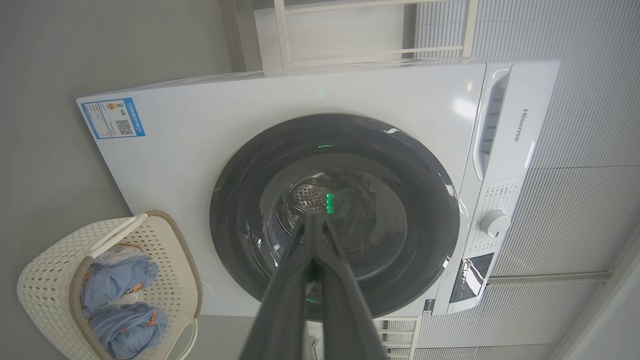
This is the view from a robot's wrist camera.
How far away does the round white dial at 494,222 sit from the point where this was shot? The round white dial at 494,222 sits about 0.49 metres away.
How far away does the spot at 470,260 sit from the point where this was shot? The spot at 470,260 sits about 0.56 metres away.
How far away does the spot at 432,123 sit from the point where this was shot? The spot at 432,123 sits about 0.42 metres away.
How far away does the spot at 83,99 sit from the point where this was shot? The spot at 83,99 sits about 0.42 metres away.
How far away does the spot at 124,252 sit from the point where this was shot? The spot at 124,252 sits about 0.46 metres away.
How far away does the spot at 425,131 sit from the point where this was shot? The spot at 425,131 sits about 0.43 metres away.
